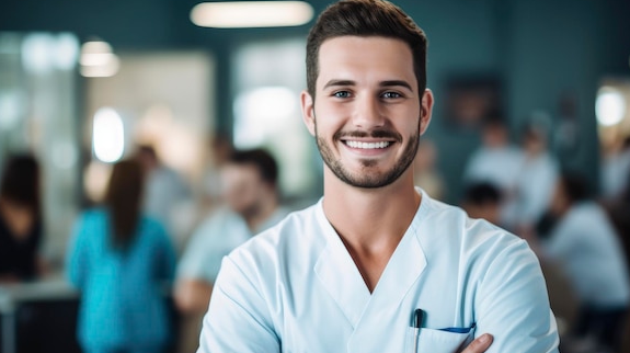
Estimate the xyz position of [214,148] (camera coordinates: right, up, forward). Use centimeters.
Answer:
(-84, 23, 737)

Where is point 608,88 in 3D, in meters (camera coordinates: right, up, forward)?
(2.73, 0.82, 8.20)

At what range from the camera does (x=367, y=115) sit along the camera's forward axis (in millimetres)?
1622

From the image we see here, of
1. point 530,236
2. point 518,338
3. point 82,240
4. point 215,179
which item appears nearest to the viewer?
point 518,338

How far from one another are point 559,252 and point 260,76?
132 inches

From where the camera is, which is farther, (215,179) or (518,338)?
(215,179)

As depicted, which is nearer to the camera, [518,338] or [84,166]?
[518,338]

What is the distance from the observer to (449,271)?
1.70 m

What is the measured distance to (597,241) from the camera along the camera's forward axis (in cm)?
502

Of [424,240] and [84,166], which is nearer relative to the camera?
[424,240]

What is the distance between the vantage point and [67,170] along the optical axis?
7.23 m

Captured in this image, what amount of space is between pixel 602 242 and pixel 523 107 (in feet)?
9.85

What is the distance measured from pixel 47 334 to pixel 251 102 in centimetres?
315

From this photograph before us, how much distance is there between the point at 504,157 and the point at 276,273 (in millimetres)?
6016

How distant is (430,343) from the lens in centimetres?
164

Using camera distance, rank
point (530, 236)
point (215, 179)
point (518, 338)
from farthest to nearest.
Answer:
point (215, 179) > point (530, 236) > point (518, 338)

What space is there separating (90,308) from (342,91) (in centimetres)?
280

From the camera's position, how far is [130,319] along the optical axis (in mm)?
4094

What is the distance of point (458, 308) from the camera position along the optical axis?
166 centimetres

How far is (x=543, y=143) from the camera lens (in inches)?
306

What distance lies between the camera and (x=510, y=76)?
7824 millimetres

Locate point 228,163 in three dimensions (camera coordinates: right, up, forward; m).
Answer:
(-0.37, 0.05, 3.83)

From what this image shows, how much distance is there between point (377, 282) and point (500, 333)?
0.27 m
